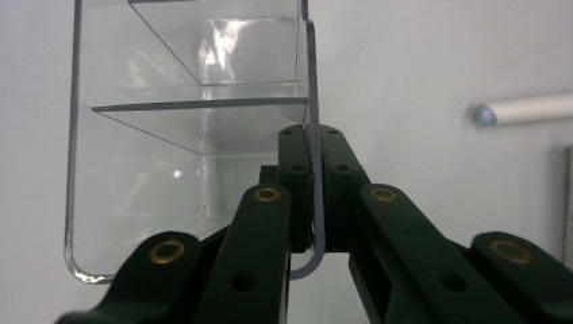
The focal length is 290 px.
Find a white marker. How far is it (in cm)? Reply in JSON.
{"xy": [552, 107], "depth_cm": 16.2}
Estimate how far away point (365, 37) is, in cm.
17.6
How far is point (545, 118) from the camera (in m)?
0.163
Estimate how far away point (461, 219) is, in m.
0.168
